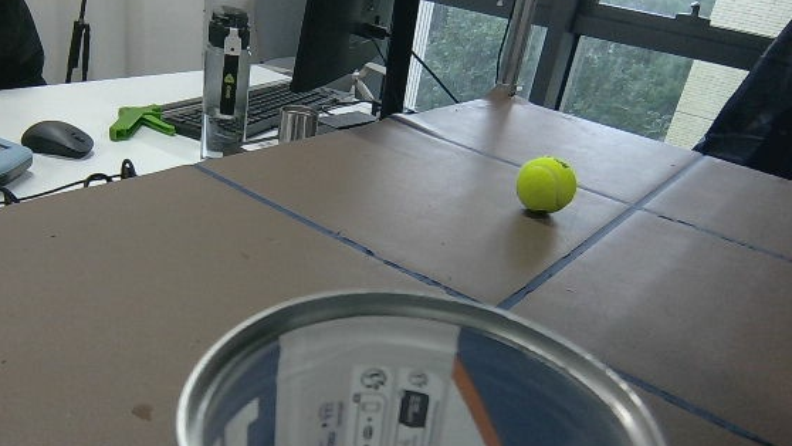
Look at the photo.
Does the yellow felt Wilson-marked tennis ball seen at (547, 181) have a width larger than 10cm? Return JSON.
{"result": false}
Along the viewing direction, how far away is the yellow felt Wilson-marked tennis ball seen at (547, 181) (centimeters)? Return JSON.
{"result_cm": 74.3}
